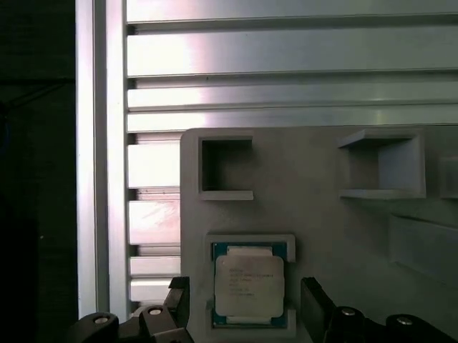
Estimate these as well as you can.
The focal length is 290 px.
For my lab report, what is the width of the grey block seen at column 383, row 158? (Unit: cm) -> 5.0
